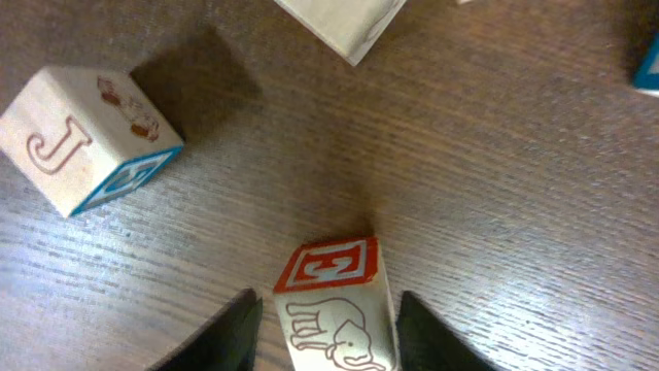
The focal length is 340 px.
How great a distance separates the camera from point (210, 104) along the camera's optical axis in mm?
112

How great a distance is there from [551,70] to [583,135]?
0.022 metres

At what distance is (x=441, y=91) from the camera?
100 millimetres

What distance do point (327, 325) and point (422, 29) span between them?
8.6cm

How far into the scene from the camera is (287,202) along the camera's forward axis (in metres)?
0.117

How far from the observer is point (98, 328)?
146 millimetres

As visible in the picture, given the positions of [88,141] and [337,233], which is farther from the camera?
[337,233]

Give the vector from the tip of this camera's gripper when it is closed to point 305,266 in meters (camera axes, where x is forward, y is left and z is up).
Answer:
(0.005, 0.006, 0.010)

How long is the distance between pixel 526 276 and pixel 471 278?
0.058 feet

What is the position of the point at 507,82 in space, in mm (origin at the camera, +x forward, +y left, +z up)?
(97, -53, 30)

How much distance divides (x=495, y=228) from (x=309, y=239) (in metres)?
0.062

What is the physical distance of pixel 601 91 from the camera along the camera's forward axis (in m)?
0.094

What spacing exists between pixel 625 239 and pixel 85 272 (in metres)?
0.198

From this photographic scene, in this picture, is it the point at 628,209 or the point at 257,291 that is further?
the point at 257,291

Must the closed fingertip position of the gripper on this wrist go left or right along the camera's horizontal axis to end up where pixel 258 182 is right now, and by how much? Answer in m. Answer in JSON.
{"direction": "left", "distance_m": 0.023}

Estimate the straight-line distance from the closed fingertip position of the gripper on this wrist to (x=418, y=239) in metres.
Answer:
0.040

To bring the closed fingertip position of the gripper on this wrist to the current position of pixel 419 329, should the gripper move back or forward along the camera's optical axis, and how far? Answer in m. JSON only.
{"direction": "back", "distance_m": 0.024}

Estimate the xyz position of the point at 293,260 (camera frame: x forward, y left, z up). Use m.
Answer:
(0.107, 0.010, -0.024)

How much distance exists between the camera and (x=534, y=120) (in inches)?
3.87

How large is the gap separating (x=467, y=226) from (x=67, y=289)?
16.5 centimetres

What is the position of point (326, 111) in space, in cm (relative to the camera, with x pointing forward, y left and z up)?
(10.7, 0.0, 2.3)

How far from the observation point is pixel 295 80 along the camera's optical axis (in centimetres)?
10.6

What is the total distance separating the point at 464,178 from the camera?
106mm

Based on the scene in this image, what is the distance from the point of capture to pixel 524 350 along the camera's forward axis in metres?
0.118

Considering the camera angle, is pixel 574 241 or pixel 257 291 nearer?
pixel 574 241
